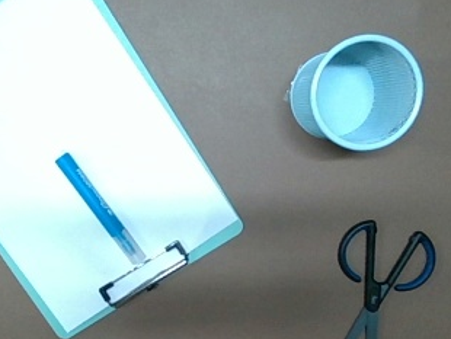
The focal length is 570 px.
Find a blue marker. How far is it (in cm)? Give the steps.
Position in the image: (69, 166)
Edges: (61, 157), (141, 263)
Size in the image = √((141 − 61)² + (263 − 157)²) = 133 px
True size ≈ 12.9 cm
Depth = focal length × true size / size in the image = 570 × 12.9 / 133 = 55.3 cm
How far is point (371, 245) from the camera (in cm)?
56.0
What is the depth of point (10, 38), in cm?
52.8
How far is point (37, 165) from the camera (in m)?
0.55
